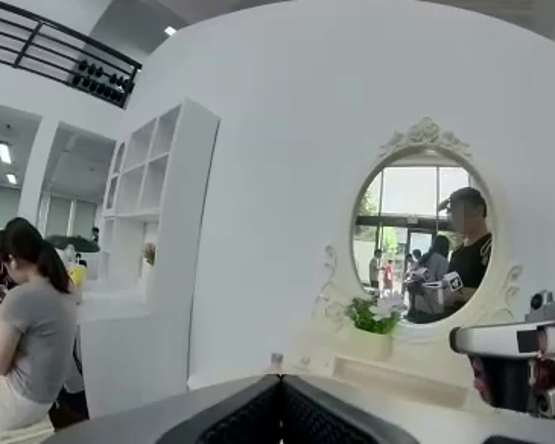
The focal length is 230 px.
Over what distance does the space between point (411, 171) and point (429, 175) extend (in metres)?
0.064

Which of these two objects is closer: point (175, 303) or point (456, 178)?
point (456, 178)

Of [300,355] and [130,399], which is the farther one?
[130,399]

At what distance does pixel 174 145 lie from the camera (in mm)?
1145

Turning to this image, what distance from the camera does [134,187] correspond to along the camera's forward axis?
149.6cm

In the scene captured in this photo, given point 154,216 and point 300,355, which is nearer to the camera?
point 300,355

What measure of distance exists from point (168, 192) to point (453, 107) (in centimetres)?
127.1

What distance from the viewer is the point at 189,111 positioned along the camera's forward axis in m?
1.216

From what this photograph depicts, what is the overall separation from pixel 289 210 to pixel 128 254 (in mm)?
1259

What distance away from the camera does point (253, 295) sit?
3.211ft

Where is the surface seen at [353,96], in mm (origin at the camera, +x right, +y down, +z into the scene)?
(306, -528, 890)

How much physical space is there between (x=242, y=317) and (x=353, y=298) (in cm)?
54.0

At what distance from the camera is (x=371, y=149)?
79.5cm

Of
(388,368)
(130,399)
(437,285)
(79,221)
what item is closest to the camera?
(388,368)

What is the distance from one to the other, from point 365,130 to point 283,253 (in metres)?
0.578

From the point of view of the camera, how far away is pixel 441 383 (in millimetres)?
439

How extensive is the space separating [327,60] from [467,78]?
0.624 meters

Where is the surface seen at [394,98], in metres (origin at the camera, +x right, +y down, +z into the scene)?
(0.435, -0.486, 0.786)

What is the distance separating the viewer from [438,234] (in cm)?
64.1

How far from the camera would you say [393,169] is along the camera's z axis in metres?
0.765

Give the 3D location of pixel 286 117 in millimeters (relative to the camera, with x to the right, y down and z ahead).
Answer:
(41, -499, 1074)

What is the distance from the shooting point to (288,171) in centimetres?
99.8

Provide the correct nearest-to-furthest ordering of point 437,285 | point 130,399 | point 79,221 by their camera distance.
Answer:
1. point 437,285
2. point 130,399
3. point 79,221
